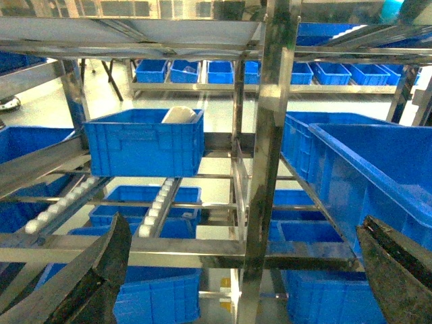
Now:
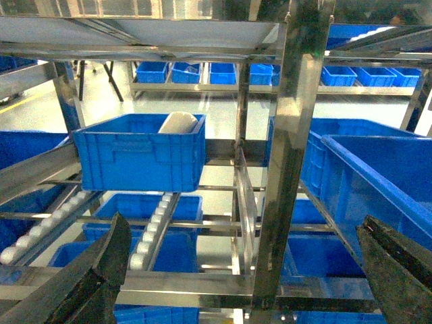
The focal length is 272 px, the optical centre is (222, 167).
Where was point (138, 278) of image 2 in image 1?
[146, 243]
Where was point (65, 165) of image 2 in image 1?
[73, 156]
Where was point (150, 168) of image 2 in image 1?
[154, 155]
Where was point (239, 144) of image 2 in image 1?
[235, 137]
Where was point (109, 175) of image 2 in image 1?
[116, 162]
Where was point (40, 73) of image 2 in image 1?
[50, 70]
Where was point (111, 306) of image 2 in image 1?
on the gripper
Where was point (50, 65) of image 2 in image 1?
[59, 63]
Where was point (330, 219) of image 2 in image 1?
[316, 199]
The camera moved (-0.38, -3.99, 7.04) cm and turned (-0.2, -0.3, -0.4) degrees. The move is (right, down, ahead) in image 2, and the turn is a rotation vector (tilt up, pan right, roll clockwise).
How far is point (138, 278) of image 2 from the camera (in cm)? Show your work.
Match in image 1: (146, 243)
Lens distortion: small
Without the rotation = (146, 243) rotated by (0.2, 0.3, 0.4) degrees = (147, 241)
Parallax in y = 241 − 278 = -37 px
Pixels from centre = 241 − 167 = 74 px
Depth = (focal length × move down − pixels from centre × move ahead) ÷ parallax = (272 × (-3.99) − 74 × 7.04) ÷ (-37) = (-1085.28 − 520.96) ÷ (-37) = -1606.24 ÷ (-37) = 43.4 cm
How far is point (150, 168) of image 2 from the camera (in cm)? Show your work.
Match in image 1: (154, 155)
Lens distortion: small
Without the rotation = (154, 155) rotated by (0.2, 0.3, 0.4) degrees = (156, 154)
Parallax in y = 154 − 168 = -14 px
Pixels from centre = 154 − 167 = -13 px
Depth = (focal length × move down − pixels from centre × move ahead) ÷ parallax = (272 × (-3.99) − (-13) × 7.04) ÷ (-14) = (-1085.28 − (-91.52)) ÷ (-14) = -993.76 ÷ (-14) = 71.0 cm
